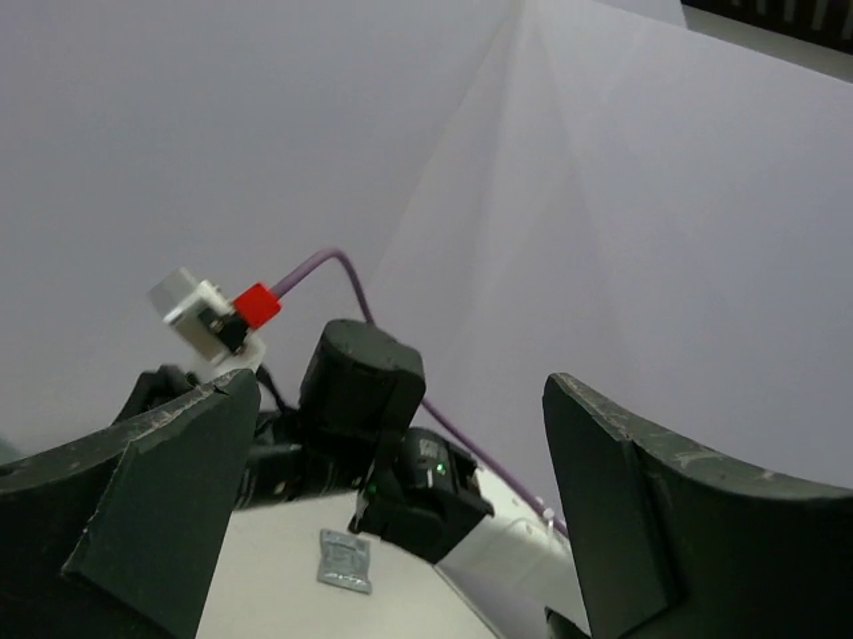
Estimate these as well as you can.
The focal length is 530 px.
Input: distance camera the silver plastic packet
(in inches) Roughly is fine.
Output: ~34 inches.
